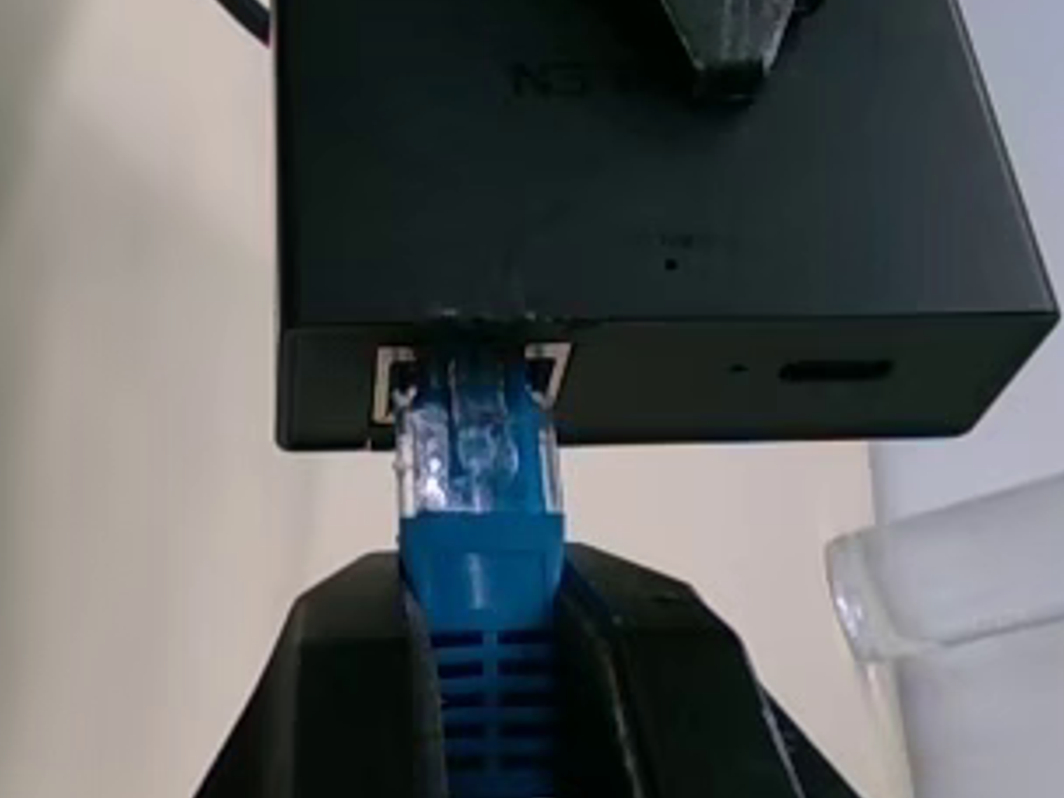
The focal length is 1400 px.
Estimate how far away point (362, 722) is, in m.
0.07
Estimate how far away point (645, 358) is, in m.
0.10
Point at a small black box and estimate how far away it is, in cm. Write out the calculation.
Pixel: (803, 260)
Edges: (279, 168), (1007, 161)
Span in pixels = sqrt((1007 - 279)^2 + (168 - 161)^2) = 728 px
Real span ≈ 5.6 cm
Distance from the camera = focal length * real span / span in pixels = 1400 * 5.6 / 728 = 10.8 cm
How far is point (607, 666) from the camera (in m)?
0.08
